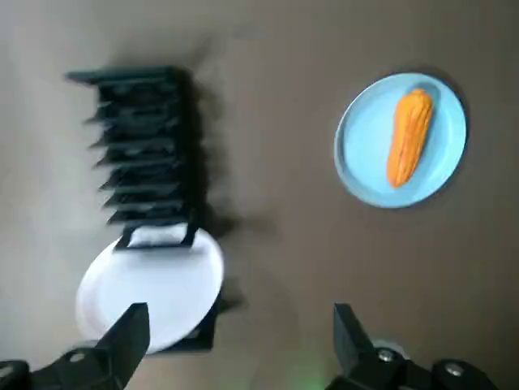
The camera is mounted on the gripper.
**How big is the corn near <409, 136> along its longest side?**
roughly 0.134 metres

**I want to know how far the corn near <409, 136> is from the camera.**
roughly 0.412 metres

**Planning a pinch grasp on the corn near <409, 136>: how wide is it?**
roughly 0.043 metres

